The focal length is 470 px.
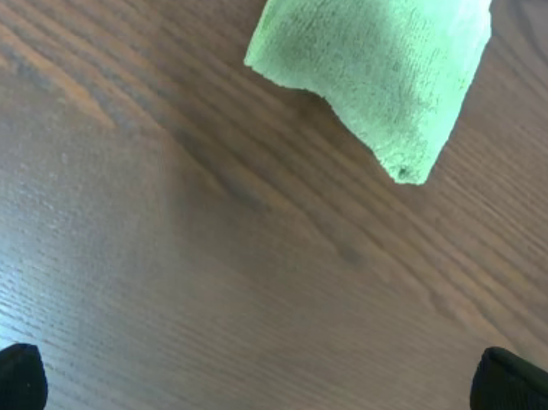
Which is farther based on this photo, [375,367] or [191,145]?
[375,367]

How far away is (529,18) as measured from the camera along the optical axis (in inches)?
14.72

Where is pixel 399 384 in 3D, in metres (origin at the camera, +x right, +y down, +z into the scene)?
(0.087, 0.125, 0.330)

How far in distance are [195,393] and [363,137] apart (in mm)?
185

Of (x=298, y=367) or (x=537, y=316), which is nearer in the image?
(x=298, y=367)

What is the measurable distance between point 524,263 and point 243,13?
28.0 cm

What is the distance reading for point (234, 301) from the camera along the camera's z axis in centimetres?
28.9

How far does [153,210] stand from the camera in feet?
0.891

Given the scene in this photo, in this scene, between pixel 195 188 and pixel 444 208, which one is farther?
pixel 444 208

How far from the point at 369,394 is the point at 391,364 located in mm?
25

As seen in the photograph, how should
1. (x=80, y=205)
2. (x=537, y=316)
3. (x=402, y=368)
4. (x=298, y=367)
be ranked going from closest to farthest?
(x=80, y=205) < (x=298, y=367) < (x=402, y=368) < (x=537, y=316)

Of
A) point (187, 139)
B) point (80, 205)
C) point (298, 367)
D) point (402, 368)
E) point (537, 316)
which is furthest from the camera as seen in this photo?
point (537, 316)

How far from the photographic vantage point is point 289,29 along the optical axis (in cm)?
26.1

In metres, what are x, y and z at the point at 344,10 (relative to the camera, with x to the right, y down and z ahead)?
(0.041, -0.113, 0.274)

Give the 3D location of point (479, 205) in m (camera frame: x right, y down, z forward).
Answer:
(0.152, 0.001, 0.355)

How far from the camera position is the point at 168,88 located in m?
0.274

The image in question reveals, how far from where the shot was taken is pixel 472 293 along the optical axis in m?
0.352

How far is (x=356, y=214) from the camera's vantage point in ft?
1.044

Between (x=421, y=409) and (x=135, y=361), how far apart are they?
0.671 ft

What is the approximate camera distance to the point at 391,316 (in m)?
0.328

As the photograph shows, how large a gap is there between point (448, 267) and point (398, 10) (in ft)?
0.596

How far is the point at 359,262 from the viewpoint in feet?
1.046

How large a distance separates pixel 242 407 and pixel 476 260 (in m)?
0.200
